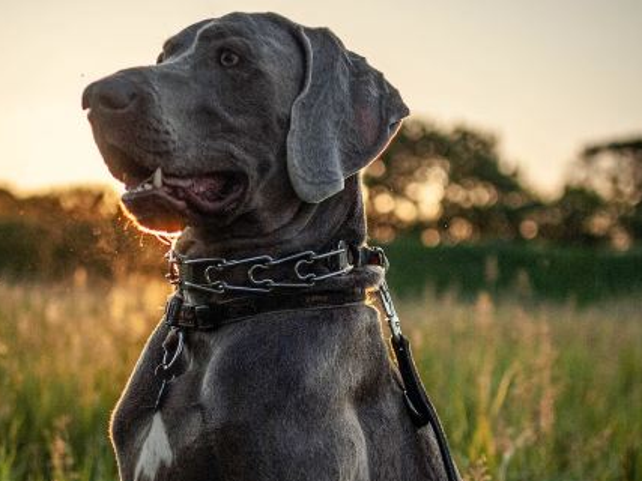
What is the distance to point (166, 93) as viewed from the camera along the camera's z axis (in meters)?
1.73

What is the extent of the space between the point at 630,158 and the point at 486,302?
54.3 meters

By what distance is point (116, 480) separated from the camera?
11.3 ft

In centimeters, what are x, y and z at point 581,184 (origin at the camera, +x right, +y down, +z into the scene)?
(1586, -342, 5144)

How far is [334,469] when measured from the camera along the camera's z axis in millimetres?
1597

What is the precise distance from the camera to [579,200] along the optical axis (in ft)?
154

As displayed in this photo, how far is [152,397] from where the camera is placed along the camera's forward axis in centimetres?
180

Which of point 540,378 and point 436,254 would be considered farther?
point 436,254

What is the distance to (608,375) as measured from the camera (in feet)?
19.5

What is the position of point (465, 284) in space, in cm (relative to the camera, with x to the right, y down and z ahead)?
(507, 159, 2910)

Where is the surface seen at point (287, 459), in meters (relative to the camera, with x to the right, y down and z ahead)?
(-0.07, 0.43, 1.57)

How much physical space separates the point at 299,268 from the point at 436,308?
7711 millimetres

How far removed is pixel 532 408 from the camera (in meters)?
4.63

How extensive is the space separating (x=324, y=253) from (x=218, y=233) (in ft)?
0.84

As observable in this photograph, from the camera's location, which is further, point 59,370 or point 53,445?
point 59,370

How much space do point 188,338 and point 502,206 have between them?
45184mm

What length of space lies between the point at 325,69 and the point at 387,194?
4214 cm

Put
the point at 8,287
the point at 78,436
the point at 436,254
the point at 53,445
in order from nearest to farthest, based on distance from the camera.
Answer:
the point at 53,445, the point at 78,436, the point at 8,287, the point at 436,254

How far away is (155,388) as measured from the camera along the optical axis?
1.80 meters

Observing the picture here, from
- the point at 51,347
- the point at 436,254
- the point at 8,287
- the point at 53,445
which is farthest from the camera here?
the point at 436,254

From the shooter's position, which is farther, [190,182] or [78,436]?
[78,436]

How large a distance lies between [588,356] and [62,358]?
4245 mm

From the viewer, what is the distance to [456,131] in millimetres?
46227
